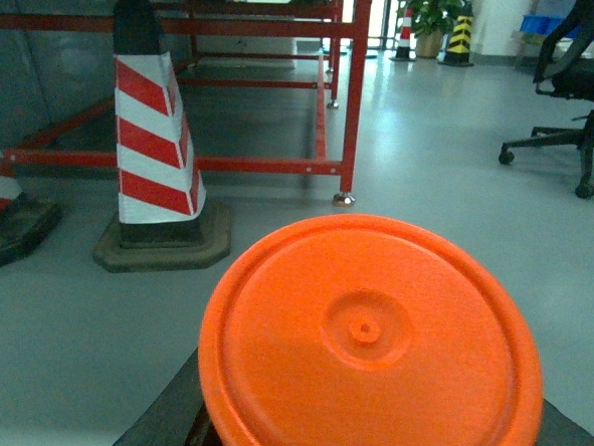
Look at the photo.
Now find how far the spot at (354, 194) is from the orange capacitor at pixel (371, 338). Roughly is fine. Tell me briefly. -> It's about 1.46 m.
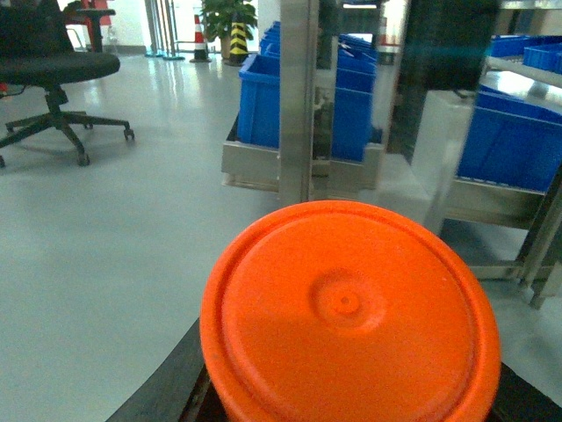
Now find how far the small bright orange cylindrical capacitor at pixel (348, 307) is from the spot at (131, 132). Roughly is fine. Tell me briefly. -> It's about 2.10 m.
